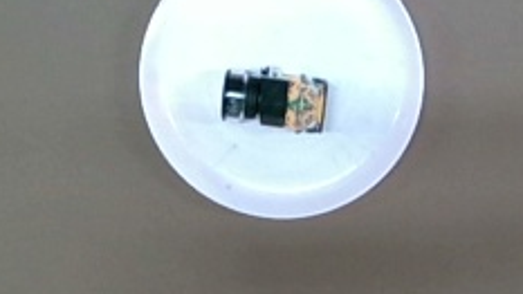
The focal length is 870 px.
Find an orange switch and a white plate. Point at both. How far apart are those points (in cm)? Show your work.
Orange switch: at (277, 104), depth ≈ 56.1 cm
White plate: at (353, 23), depth ≈ 57.7 cm
Difference across the image ≈ 7.3 cm
Depth difference = 57.7 - 56.1 = 1.6 cm
Straight-line distance = sqrt(difference across the image^2 + depth difference^2) = sqrt(7.3^2 + 1.6^2) = 7.5 cm
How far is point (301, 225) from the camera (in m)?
0.60
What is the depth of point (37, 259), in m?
0.61
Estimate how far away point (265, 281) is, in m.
0.61
